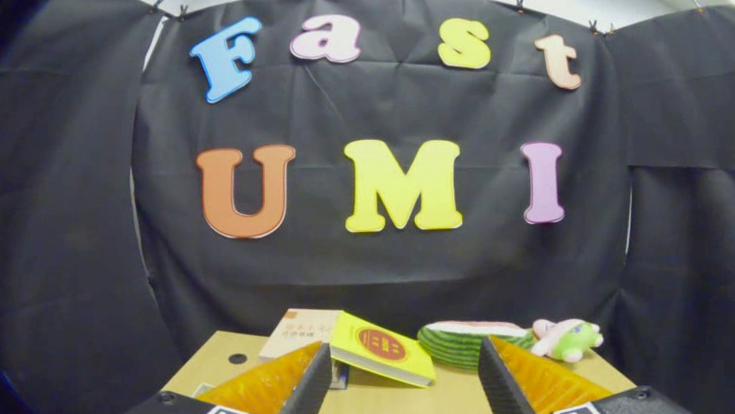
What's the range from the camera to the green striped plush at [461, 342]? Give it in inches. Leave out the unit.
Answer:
24.5
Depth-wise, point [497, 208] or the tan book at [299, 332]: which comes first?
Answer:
tan book at [299, 332]
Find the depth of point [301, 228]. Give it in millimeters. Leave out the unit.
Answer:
917
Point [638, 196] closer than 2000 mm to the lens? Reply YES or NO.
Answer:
YES.
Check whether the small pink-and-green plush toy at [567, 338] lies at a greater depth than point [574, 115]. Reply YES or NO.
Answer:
NO.
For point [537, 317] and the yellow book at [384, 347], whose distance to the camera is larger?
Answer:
point [537, 317]
